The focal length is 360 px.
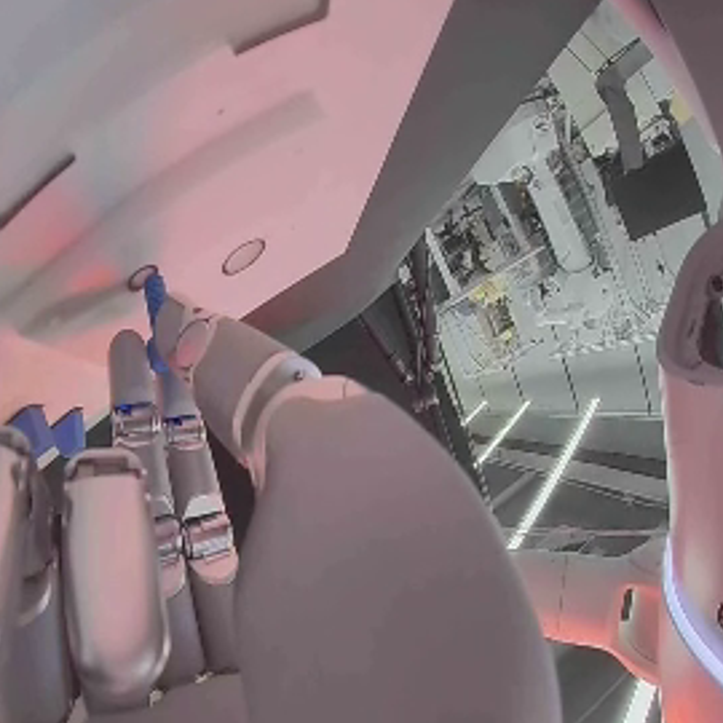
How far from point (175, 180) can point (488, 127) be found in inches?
8.86

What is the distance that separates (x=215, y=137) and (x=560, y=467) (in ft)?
15.00

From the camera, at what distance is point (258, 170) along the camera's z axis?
11.8cm

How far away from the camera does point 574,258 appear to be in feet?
8.97

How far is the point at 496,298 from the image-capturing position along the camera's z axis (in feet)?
11.71

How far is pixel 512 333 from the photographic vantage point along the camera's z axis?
12.154ft

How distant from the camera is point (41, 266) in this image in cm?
7.3

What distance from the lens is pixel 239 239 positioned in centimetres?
15.0

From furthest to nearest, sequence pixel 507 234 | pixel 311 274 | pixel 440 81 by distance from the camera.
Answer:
pixel 507 234
pixel 311 274
pixel 440 81

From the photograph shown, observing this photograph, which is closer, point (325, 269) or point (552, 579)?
point (325, 269)

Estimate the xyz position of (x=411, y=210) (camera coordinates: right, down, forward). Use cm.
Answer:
(4.4, -10.2, 30.6)

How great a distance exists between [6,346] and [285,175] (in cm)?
11.2

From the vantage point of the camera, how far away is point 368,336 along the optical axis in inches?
28.89

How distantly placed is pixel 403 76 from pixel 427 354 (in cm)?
61.3

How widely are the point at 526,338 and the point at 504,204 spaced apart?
3.845 ft

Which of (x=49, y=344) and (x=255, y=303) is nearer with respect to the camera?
(x=49, y=344)

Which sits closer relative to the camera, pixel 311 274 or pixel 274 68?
pixel 274 68

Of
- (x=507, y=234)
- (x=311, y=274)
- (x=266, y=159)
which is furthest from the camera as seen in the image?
(x=507, y=234)

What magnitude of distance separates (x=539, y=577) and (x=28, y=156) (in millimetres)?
523

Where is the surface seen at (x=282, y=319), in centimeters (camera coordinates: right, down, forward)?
(-7.7, -3.4, 35.8)

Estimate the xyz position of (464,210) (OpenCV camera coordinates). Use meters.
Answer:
(1.093, -1.263, 3.716)

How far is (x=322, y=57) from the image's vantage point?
9.3 centimetres

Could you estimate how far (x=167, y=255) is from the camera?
4.63 inches
